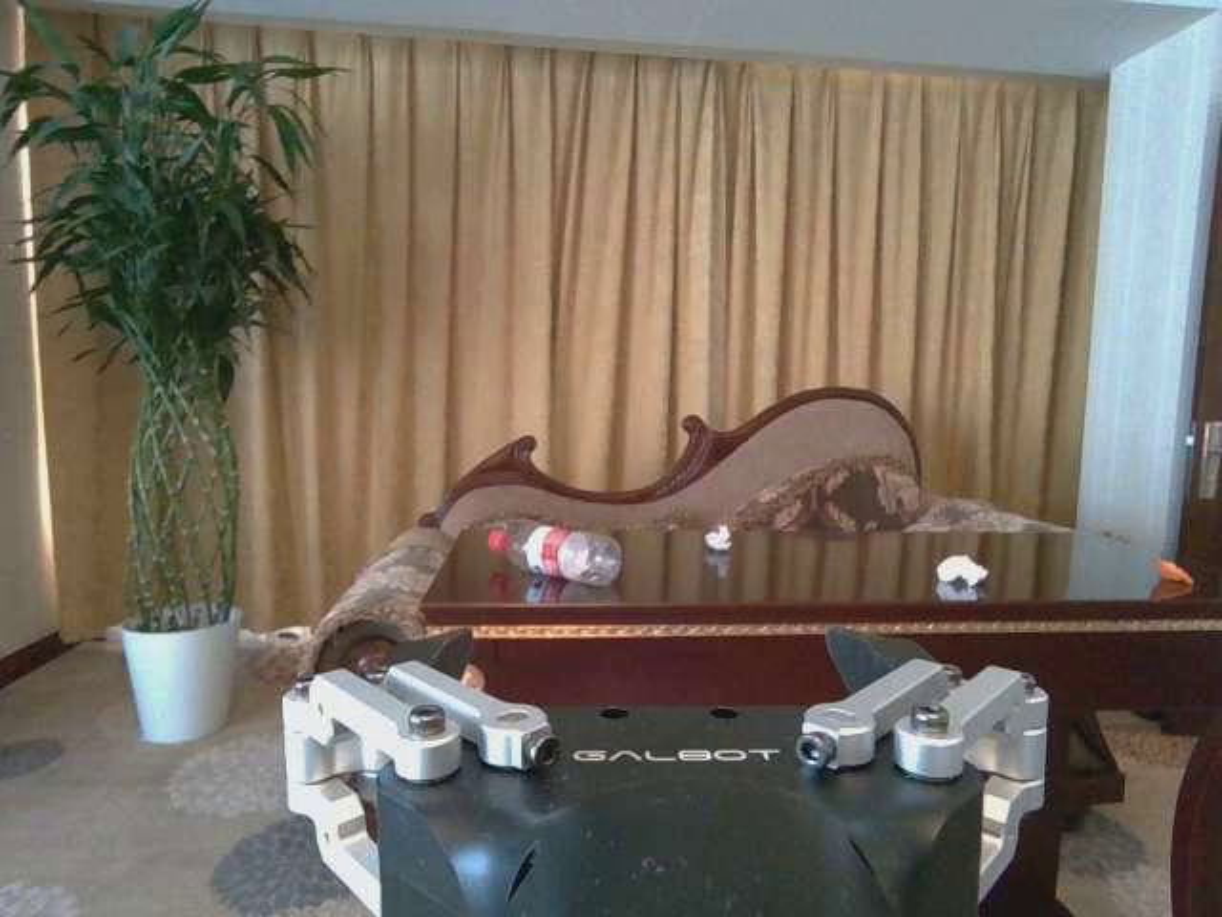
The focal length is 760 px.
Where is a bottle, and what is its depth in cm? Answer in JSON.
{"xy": [587, 558], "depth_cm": 97.1}
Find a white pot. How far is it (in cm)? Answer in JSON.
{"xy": [180, 669], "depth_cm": 220.2}
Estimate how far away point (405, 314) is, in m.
2.919
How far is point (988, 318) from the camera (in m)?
3.155
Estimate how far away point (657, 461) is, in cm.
305.8
